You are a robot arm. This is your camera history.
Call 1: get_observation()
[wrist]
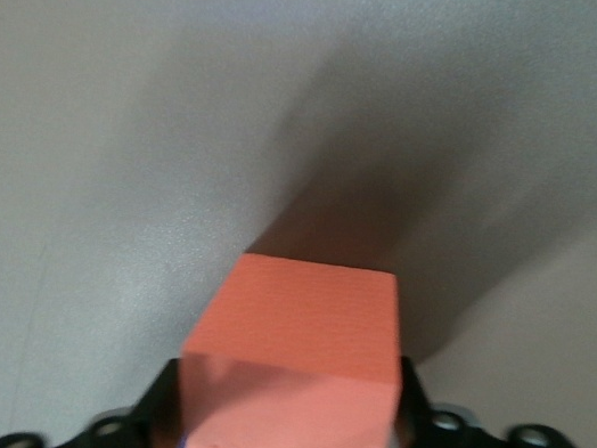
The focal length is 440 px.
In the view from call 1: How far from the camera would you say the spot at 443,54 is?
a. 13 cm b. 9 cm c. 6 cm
a
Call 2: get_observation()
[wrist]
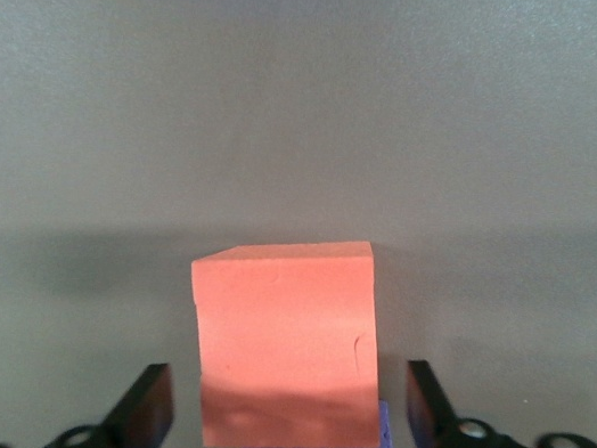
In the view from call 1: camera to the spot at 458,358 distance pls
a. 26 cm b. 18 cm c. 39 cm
b
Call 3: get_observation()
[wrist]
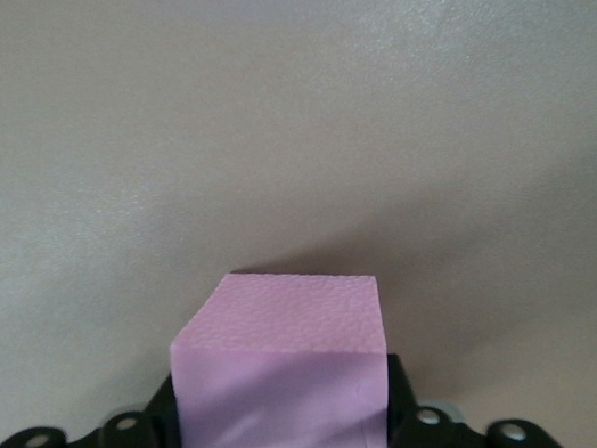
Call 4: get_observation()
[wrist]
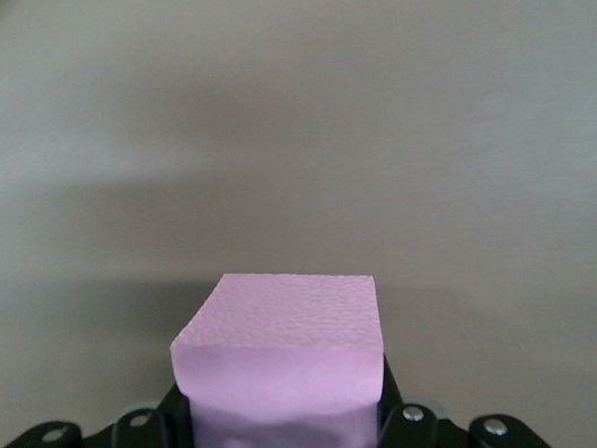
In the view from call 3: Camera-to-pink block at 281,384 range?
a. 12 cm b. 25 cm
a
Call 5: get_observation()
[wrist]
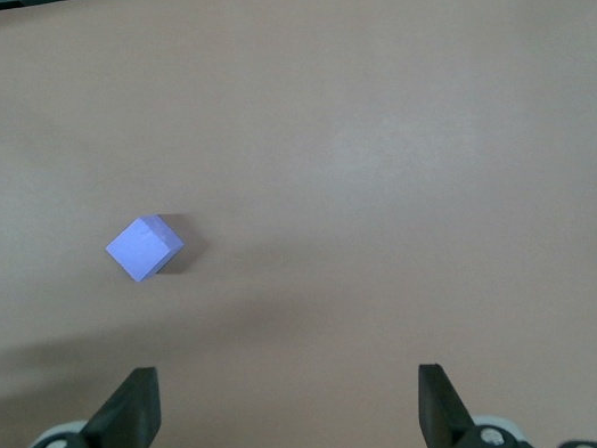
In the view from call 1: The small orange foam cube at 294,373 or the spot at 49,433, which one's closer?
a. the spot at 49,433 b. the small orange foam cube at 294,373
b
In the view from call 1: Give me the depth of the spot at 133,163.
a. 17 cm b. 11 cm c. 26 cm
a
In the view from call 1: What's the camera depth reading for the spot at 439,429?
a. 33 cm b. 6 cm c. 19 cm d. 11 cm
d
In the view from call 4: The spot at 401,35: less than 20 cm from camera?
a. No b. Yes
a
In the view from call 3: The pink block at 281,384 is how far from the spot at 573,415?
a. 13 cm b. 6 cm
a
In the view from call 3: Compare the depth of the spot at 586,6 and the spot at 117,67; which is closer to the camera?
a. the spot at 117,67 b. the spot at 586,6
b
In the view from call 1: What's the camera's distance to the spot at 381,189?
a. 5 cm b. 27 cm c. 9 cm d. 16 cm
d
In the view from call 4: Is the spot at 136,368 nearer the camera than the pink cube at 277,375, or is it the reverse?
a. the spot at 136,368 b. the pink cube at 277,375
b
